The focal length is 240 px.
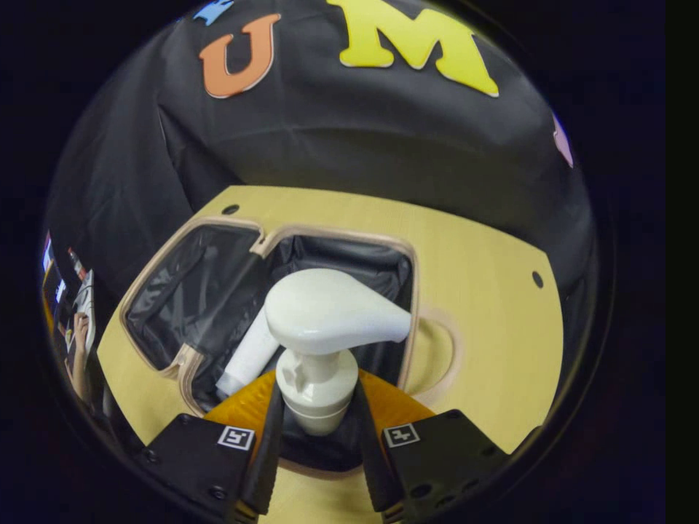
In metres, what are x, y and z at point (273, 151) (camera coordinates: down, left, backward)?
(-0.305, 0.169, -0.499)

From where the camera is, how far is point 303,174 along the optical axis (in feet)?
1.84

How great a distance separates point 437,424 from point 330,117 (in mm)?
611

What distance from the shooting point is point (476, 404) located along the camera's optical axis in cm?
23.4

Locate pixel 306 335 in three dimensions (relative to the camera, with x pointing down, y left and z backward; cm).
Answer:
(2.6, 1.3, -7.1)

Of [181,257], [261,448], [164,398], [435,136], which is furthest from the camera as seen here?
[435,136]

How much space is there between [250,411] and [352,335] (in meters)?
0.07

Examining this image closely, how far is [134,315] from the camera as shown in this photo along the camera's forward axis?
256 millimetres

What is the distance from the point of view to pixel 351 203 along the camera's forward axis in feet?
1.75

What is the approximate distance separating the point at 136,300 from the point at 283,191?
1.494 feet

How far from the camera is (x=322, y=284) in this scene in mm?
88

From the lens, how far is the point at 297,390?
9.7cm

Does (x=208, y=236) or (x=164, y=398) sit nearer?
(x=164, y=398)

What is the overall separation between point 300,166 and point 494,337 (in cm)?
57.5

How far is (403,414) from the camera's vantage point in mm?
84

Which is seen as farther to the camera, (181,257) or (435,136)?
(435,136)

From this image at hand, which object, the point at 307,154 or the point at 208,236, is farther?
the point at 307,154

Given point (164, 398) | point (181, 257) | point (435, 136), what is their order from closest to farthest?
point (164, 398)
point (181, 257)
point (435, 136)

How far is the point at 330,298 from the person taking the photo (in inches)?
3.26

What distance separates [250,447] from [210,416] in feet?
0.11

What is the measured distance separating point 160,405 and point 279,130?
65.1cm

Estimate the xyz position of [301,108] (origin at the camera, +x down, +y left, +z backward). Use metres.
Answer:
(-0.407, 0.091, -0.442)

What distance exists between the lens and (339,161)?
547 millimetres
